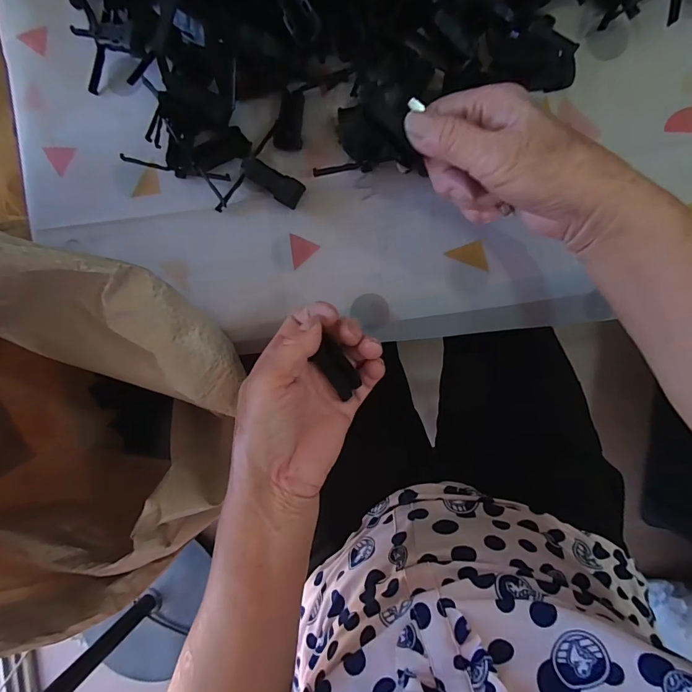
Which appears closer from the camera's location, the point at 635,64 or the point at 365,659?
the point at 365,659

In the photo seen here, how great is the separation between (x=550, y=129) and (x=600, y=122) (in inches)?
5.68

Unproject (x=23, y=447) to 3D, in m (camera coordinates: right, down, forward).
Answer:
(-0.438, 0.137, 0.527)

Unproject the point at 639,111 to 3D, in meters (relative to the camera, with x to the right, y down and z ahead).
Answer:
(0.227, -0.182, 0.301)

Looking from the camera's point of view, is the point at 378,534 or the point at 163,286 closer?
the point at 163,286

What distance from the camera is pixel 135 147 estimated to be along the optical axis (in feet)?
1.06

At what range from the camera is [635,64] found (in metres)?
0.30

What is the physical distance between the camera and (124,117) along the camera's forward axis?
327 millimetres

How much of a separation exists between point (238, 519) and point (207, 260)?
0.20 meters

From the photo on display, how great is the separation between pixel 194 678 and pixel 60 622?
0.536ft

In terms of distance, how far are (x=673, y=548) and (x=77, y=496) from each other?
1.10 metres

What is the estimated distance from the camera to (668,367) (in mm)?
239

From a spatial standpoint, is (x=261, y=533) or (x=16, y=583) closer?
(x=261, y=533)

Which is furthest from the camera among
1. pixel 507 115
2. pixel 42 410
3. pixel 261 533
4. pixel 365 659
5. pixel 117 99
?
pixel 42 410

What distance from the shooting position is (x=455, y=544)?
1.037 feet

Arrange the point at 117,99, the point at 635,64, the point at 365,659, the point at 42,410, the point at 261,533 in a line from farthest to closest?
the point at 42,410
the point at 117,99
the point at 635,64
the point at 365,659
the point at 261,533

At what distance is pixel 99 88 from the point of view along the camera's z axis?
322 millimetres

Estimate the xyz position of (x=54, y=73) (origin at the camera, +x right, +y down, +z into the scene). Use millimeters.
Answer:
(-241, -225, 321)

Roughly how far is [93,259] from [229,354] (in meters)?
0.11

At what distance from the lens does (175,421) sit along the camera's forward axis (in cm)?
40.9

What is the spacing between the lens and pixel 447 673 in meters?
0.24

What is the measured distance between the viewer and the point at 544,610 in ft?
0.82

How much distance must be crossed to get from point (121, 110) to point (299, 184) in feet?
0.56
